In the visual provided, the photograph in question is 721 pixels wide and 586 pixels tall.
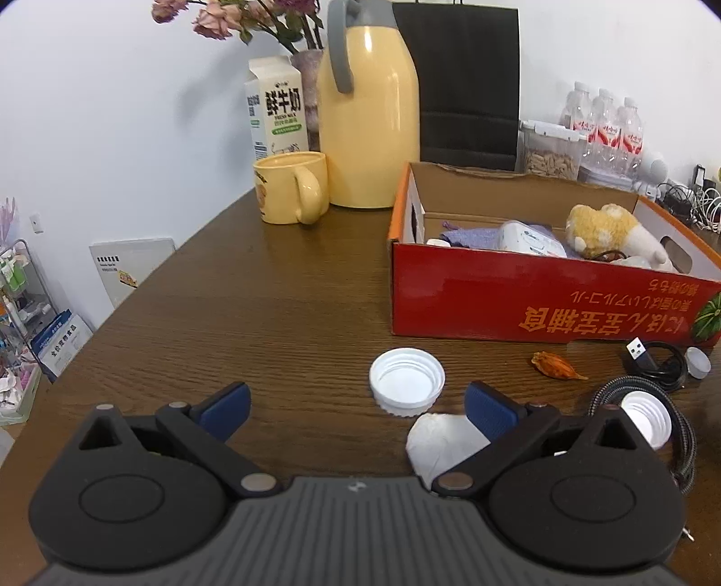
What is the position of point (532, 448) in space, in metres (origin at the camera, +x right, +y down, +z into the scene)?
(0.044, 0.038, 0.072)

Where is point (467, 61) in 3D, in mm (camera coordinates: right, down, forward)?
(173, -380, 414)

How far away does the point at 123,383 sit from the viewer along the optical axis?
7.88 inches

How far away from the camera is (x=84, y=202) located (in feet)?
2.60

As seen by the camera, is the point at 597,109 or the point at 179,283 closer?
the point at 179,283

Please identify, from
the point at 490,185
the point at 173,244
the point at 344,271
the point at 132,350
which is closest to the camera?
the point at 132,350

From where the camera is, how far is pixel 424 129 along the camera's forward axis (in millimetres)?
496

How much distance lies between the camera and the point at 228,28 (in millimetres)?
345

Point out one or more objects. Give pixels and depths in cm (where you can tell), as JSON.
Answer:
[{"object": "wire rack", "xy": [20, 288]}, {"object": "mug", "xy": [288, 187], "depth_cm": 38.0}, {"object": "milk carton", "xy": [277, 112], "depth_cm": 44.7}]

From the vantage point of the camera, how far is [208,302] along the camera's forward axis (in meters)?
0.28

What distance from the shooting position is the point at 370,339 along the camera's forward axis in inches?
9.11

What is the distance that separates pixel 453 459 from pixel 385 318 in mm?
127

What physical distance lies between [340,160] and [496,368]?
0.33m

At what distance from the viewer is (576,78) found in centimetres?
45.5

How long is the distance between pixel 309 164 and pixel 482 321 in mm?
281

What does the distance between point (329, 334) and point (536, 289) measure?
14.3 cm

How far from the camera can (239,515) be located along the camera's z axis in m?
0.05

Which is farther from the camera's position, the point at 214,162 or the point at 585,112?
the point at 214,162
